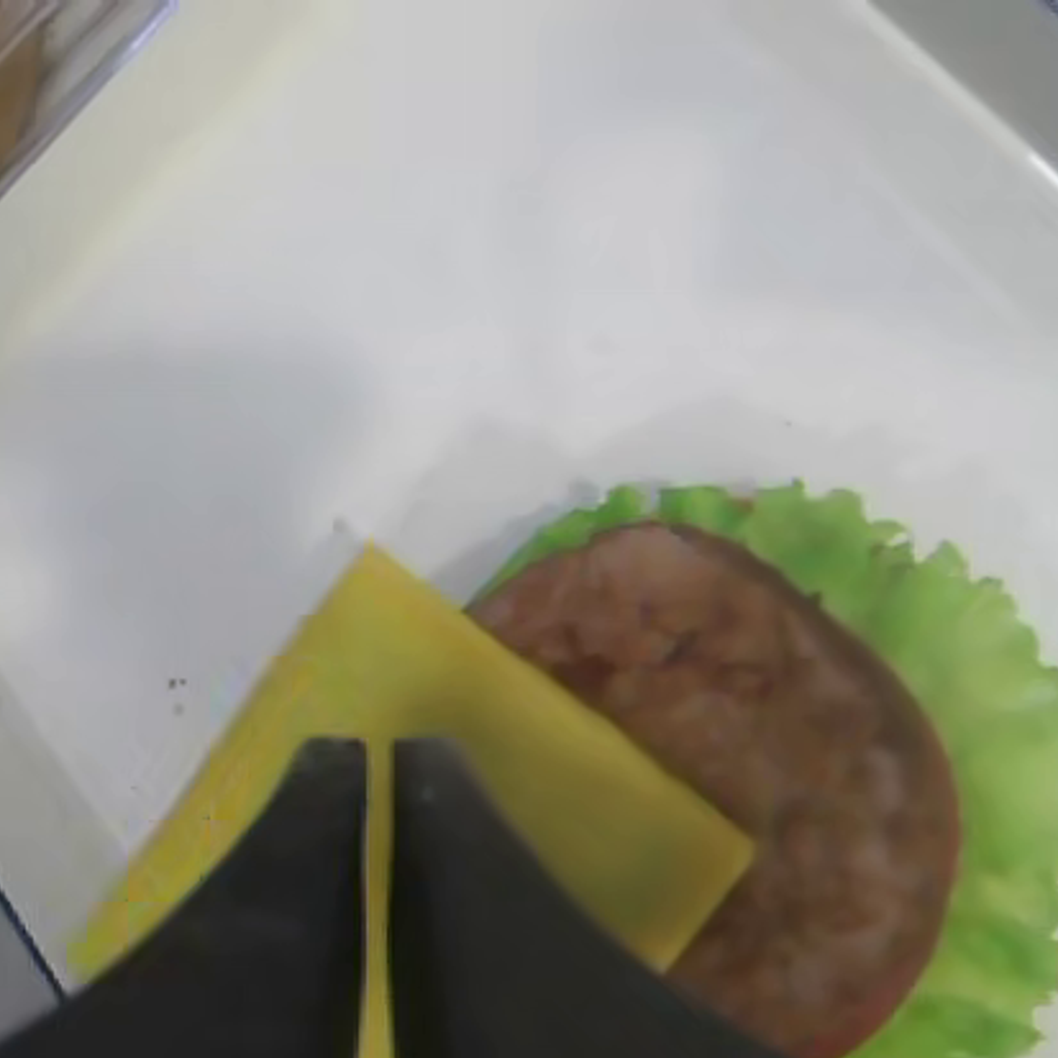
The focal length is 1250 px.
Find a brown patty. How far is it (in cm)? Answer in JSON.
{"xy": [662, 621], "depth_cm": 20.3}
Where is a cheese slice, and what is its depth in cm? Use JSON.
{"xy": [388, 664], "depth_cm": 20.9}
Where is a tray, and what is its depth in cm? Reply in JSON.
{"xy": [411, 293], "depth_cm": 26.6}
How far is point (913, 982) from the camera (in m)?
0.194
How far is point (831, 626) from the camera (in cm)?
19.8
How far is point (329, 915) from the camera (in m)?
0.084
